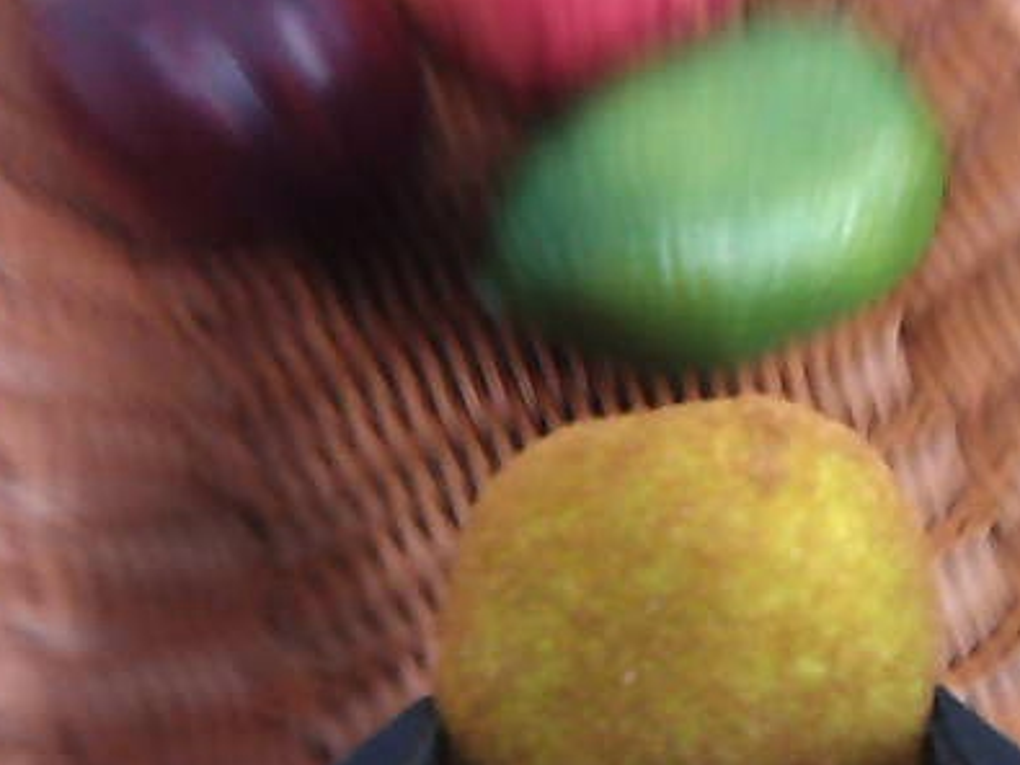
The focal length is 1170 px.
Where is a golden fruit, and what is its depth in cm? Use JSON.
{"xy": [683, 717], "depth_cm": 10.3}
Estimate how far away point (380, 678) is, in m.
0.20
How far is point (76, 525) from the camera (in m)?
0.17
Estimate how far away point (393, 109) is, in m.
0.20
